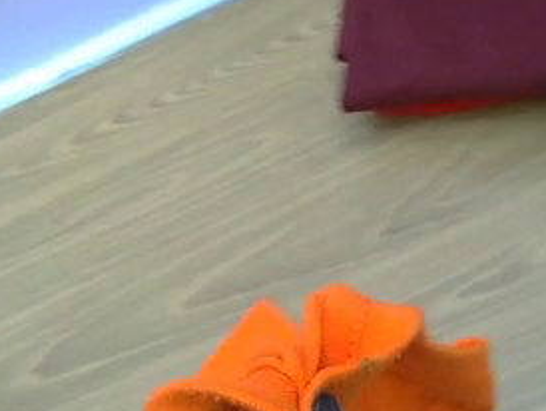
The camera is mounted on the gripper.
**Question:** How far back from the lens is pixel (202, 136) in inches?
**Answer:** Roughly 22.2 in

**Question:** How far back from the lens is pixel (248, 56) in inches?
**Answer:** Roughly 23.1 in

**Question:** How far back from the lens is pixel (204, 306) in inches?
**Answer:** Roughly 19.3 in

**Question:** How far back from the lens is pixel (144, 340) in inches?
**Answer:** Roughly 19.4 in

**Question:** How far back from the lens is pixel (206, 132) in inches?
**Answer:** Roughly 22.2 in

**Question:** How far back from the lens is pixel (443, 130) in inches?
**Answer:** Roughly 19.6 in

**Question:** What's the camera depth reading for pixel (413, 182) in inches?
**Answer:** Roughly 19.1 in

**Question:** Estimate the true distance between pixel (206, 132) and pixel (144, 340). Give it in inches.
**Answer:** Roughly 6.1 in

